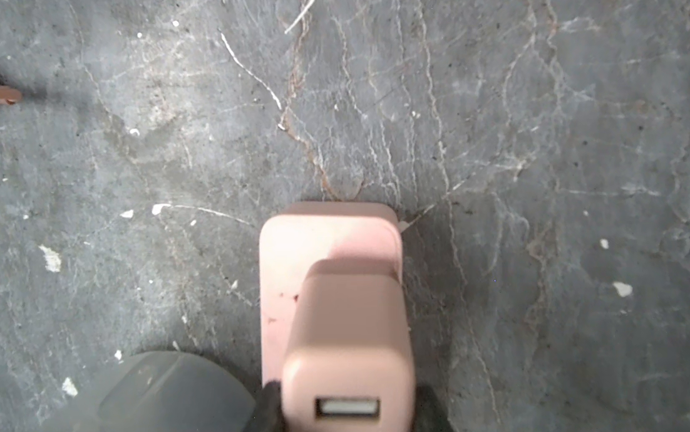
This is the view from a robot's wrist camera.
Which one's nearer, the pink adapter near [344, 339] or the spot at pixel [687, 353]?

the pink adapter near [344, 339]

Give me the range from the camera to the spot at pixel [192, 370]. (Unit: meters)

0.162 meters

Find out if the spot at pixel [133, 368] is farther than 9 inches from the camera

no

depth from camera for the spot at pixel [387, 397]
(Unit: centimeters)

8.0 centimeters

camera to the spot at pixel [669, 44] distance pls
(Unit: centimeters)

12.6 centimeters

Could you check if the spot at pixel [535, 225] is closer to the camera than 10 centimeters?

no

